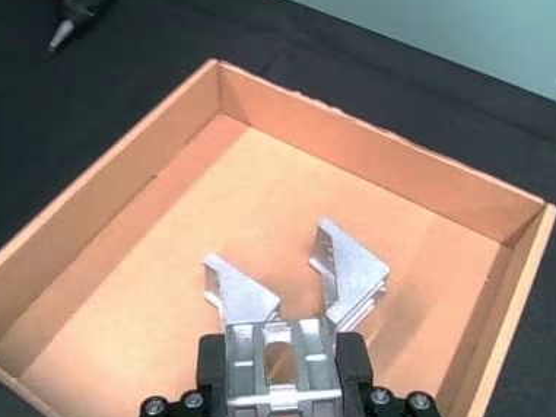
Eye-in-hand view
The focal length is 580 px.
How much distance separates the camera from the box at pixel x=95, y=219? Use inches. The depth is 11.5 inches.
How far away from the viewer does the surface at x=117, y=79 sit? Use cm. Around 37.6 centimetres.
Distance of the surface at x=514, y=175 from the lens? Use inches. About 13.7 inches.
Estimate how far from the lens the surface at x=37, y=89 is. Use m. That's 0.365 metres.
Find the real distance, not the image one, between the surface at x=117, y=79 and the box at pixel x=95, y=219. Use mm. Roughly 126 millimetres in a straight line.
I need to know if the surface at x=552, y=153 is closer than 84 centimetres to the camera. Yes.
